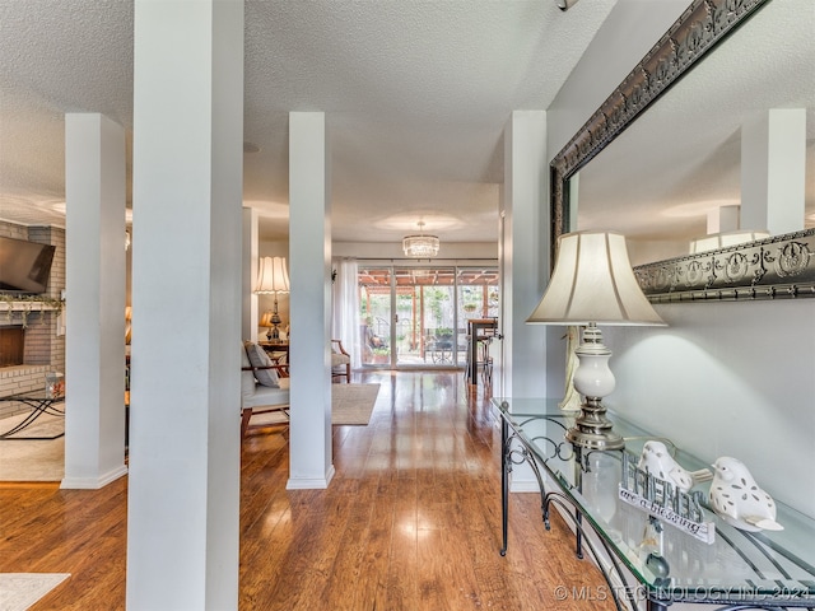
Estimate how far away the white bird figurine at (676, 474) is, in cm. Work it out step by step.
Opposite edges: (643, 444), (709, 481)
True size: about 18.7 cm
Apparent size = sqrt((709 - 643)^2 + (481 - 444)^2) = 76 px
Focal length: about 390 px
Depth = focal length * true size / apparent size = 390 * 18.7 / 76 = 96.0 cm
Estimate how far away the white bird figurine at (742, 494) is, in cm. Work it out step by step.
Opposite edges: (716, 459), (777, 531)
True size: about 19.7 cm
Apparent size = sqrt((777 - 716)^2 + (531 - 459)^2) = 94 px
Depth = focal length * true size / apparent size = 390 * 19.7 / 94 = 81.7 cm
